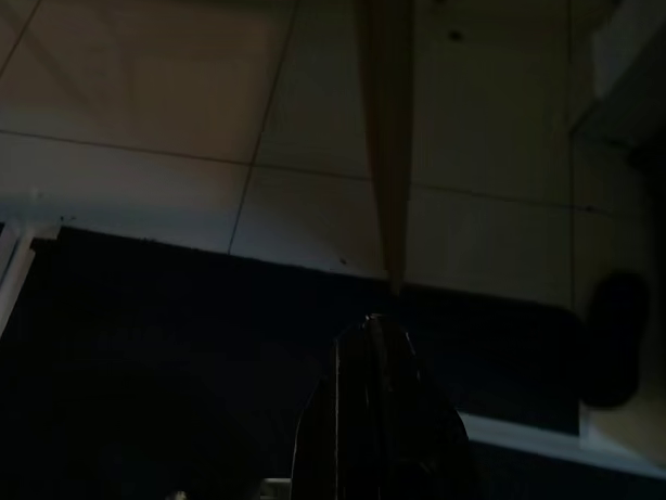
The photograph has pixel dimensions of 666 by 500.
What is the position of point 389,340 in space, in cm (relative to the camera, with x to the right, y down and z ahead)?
(1.1, 1.8, 8.6)

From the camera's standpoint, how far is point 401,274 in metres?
0.420

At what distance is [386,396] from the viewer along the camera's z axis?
0.243 feet

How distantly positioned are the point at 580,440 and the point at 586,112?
375 millimetres

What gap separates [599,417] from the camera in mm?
422

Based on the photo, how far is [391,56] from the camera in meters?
0.220

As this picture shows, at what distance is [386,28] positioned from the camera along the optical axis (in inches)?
8.19

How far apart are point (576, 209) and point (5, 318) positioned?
0.641m

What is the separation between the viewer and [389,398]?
0.242ft

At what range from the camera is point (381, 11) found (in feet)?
0.662

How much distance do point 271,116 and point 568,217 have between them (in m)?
0.380

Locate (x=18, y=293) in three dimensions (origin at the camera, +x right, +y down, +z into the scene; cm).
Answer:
(-33.5, 4.6, 46.0)

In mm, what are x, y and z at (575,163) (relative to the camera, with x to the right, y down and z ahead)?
(299, -107, 537)

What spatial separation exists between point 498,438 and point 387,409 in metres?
0.402

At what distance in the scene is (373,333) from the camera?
0.286ft

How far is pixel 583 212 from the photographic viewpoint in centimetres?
50.7
